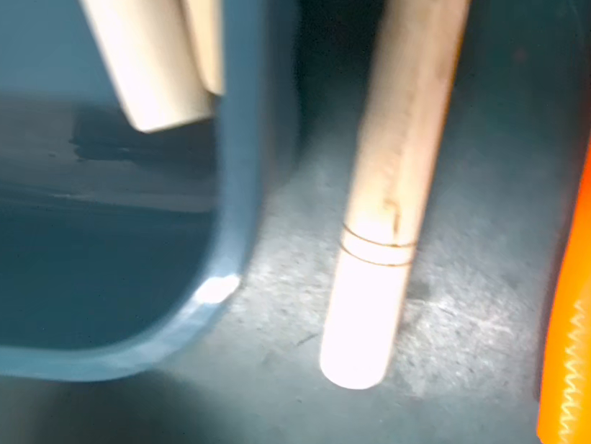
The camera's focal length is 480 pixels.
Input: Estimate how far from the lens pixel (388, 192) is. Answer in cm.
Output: 13.5cm
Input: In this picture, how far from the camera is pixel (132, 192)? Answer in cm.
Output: 18.7cm
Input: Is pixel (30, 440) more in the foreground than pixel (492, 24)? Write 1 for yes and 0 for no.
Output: 0
